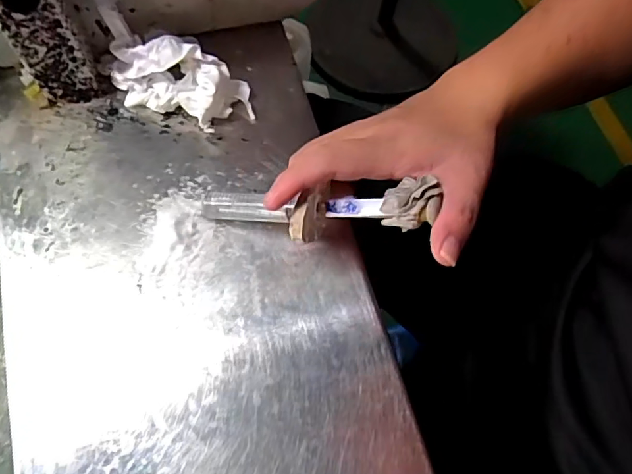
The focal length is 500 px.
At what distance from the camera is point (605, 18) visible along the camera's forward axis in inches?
12.81

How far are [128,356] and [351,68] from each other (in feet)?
3.73

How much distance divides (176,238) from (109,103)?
130 millimetres

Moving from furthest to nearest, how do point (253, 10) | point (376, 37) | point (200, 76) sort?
point (376, 37)
point (253, 10)
point (200, 76)

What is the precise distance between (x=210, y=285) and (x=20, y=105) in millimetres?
207

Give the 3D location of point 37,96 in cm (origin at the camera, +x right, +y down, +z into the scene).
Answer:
(-21.2, -10.7, 37.6)

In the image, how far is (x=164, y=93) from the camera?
14.60 inches

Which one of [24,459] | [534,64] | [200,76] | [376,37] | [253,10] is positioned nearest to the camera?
[24,459]

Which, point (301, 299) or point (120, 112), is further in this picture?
point (120, 112)

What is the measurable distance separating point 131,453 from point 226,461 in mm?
57

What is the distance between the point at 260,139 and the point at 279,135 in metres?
0.01

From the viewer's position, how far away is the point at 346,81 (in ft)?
4.32

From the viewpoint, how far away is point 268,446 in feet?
0.98

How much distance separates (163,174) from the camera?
1.188ft

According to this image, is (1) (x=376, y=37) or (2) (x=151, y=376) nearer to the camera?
(2) (x=151, y=376)

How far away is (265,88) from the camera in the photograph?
1.306 ft

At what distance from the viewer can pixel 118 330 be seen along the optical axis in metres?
0.32

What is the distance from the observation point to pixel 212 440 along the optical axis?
0.978ft

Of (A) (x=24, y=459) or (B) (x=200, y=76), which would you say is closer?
(A) (x=24, y=459)

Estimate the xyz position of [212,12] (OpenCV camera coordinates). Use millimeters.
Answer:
(-82, -178, 396)

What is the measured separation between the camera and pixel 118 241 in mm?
341

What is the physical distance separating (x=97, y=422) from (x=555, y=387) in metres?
0.29

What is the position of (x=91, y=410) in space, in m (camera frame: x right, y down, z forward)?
(-0.137, 0.106, 0.302)
